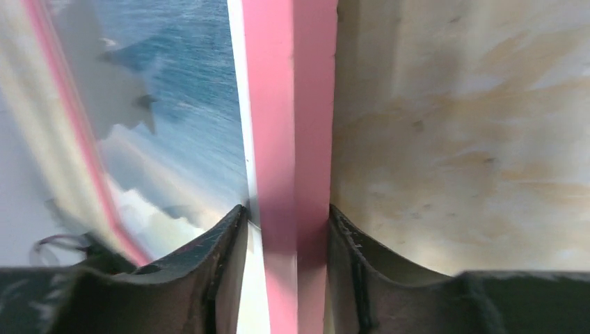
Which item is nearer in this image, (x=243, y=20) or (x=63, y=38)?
(x=243, y=20)

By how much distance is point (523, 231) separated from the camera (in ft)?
0.365

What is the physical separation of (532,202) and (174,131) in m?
0.193

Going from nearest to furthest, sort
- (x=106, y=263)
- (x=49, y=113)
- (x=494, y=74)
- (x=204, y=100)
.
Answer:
(x=494, y=74), (x=204, y=100), (x=49, y=113), (x=106, y=263)

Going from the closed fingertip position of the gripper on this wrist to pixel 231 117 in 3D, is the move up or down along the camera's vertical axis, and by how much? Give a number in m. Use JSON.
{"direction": "up", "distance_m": 0.047}

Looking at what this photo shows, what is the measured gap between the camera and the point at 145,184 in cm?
26.5

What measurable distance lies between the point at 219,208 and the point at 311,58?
0.132 metres

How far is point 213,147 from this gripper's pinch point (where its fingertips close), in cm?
6.2

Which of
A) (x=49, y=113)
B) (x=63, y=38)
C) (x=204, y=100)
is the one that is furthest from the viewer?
(x=49, y=113)

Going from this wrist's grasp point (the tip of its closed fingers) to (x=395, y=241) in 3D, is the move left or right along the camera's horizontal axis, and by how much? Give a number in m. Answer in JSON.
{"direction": "right", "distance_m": 0.053}

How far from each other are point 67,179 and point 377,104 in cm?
52.5

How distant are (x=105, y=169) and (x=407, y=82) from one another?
32.6 cm

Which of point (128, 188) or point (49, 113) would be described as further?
point (49, 113)

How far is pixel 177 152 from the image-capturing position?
207 millimetres

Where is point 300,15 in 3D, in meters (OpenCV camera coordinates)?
(0.002, -0.045, 0.089)

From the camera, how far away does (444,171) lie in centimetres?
12.0

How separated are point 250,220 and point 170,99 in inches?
3.91

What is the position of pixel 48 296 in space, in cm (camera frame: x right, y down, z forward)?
(-2.6, 1.3, 3.1)

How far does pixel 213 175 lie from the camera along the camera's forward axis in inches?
7.44

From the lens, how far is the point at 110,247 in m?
0.484

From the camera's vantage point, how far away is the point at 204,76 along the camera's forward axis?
15.8cm

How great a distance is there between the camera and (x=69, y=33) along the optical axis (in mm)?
255

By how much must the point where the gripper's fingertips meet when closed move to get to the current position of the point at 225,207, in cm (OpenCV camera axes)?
(-4.0, 0.4, 4.4)

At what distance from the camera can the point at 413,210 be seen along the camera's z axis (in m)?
0.135

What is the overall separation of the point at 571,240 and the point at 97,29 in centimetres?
29.8

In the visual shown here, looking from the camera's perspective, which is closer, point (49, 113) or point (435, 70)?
point (435, 70)

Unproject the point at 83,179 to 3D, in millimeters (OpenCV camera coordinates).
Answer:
(-300, 14, 421)
